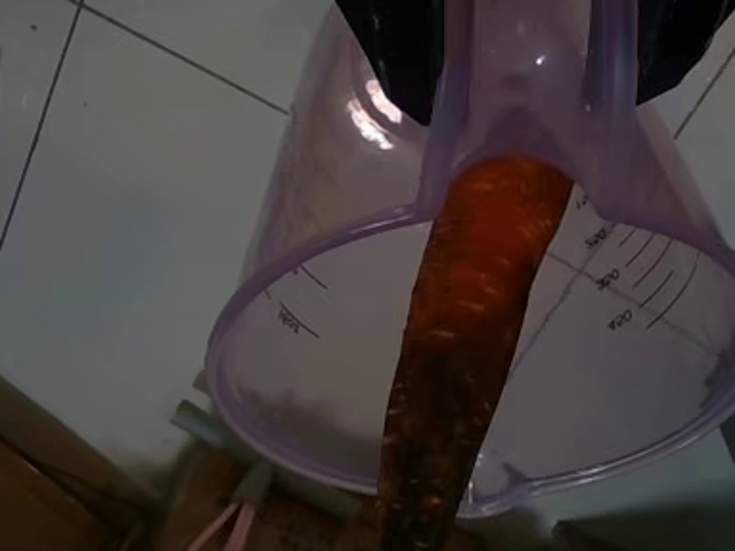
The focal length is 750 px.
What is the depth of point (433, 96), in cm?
8.6
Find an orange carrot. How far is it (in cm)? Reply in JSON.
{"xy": [462, 320], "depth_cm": 8.8}
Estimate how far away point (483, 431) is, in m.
0.10
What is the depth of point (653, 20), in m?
0.08
